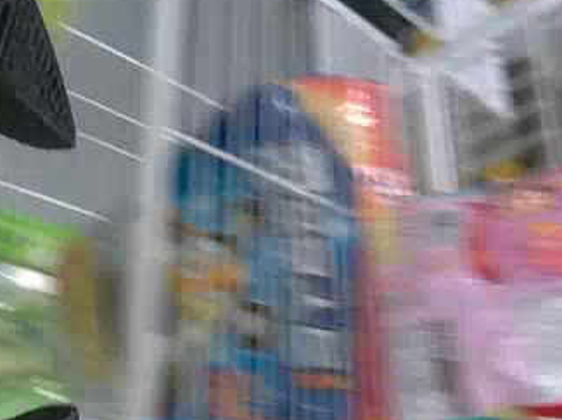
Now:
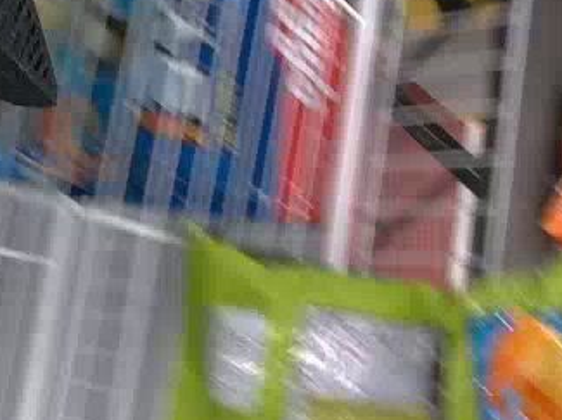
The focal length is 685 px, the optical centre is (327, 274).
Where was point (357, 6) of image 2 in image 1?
hidden
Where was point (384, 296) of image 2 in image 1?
out of view
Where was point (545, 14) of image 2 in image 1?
out of view
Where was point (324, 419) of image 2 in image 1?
out of view
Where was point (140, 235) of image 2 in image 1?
out of view
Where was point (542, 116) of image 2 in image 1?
out of view
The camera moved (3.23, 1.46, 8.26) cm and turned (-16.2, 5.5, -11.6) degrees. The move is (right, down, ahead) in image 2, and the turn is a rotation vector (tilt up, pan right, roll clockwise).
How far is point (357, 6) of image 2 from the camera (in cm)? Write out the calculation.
Same point in image 1: hidden, so can't triangulate
Depth by eye ~ 41.2 cm
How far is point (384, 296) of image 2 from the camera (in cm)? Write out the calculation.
Same point in image 1: out of view, so can't triangulate
Depth by eye ~ 28.0 cm
